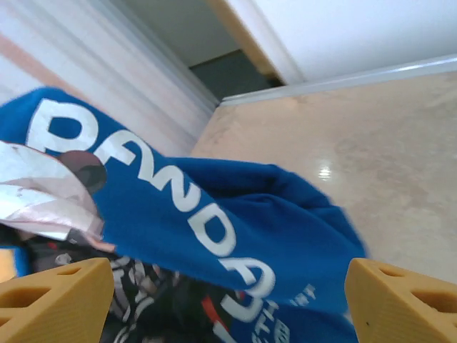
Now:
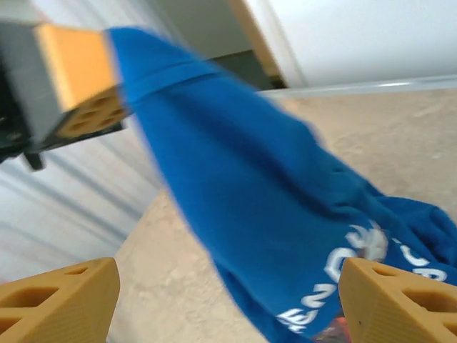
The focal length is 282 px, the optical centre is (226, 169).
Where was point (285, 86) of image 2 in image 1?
[282, 83]
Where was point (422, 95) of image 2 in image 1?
[435, 80]
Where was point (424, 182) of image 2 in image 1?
[445, 189]
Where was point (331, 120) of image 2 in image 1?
[331, 119]
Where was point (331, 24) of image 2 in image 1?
[321, 10]
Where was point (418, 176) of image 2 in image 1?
[437, 181]
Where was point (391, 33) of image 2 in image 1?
[392, 11]
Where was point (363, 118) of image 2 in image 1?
[367, 114]
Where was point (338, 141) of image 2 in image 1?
[340, 143]
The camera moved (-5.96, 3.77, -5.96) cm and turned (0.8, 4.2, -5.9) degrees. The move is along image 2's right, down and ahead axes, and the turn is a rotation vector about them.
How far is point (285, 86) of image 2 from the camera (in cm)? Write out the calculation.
In image 1: (282, 83)
Lens distortion: small
Corrected for the turn = (282, 83) rotated by (-0.8, -4.2, 5.9) degrees = (269, 93)
Shift in x = 269 - 285 = -16 px
Pixels from centre = 269 - 226 = 43 px
Depth = (focal length · move right - pixels from centre · move ahead) / shift = (282 · (-5.96) - 43 · (-5.96)) / (-16) = (-1680.72 - (-256.28)) / (-16) = -1424.44 / (-16) = 89.0 cm
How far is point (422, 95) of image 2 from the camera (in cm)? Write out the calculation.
In image 1: (435, 80)
Lens distortion: small
Corrected for the turn = (435, 80) rotated by (-0.8, -4.2, 5.9) degrees = (411, 108)
Shift in y = 108 - 95 = 13 px
Pixels from centre = 108 - 169 = -61 px
Depth = (focal length · move down - pixels from centre · move ahead) / shift = (282 · 3.77 - (-61) · (-5.96)) / 13 = (1063.14 - 363.56) / 13 = 699.58 / 13 = 53.8 cm
